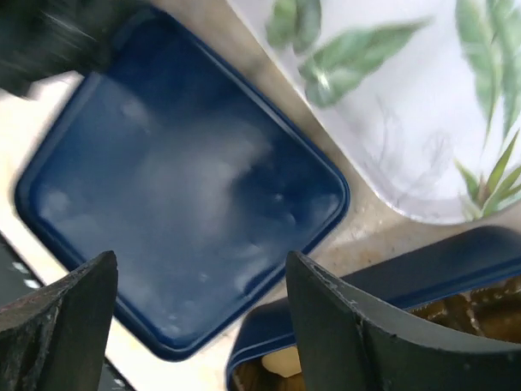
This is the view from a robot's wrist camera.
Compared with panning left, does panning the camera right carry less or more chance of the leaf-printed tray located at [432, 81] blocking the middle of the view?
more

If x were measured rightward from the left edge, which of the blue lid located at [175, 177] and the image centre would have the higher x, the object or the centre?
the centre

